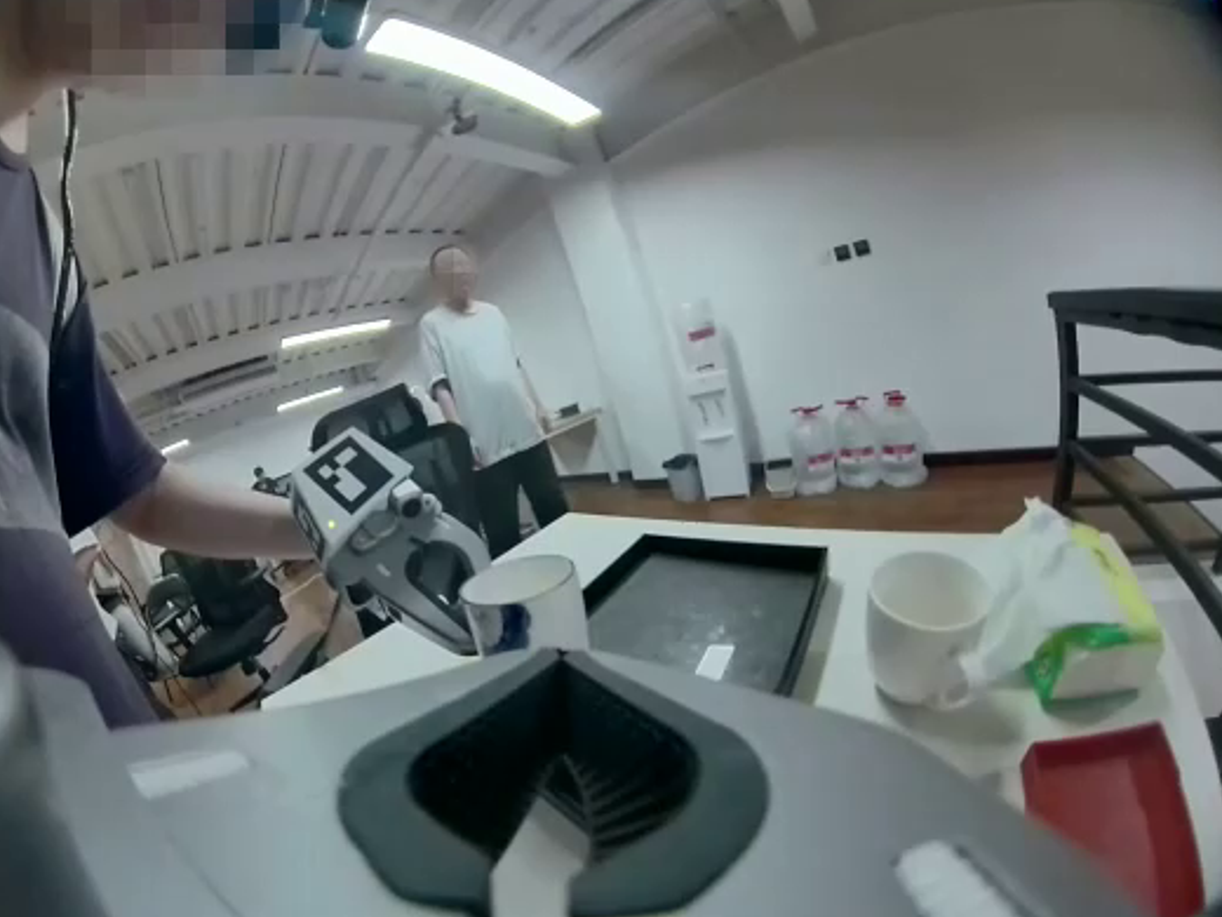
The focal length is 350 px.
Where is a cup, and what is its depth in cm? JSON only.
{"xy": [518, 603], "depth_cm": 19.1}
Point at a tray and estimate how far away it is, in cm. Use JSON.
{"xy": [675, 598], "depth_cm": 35.3}
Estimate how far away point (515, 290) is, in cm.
348.8
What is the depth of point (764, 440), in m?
2.50
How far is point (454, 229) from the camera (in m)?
3.33
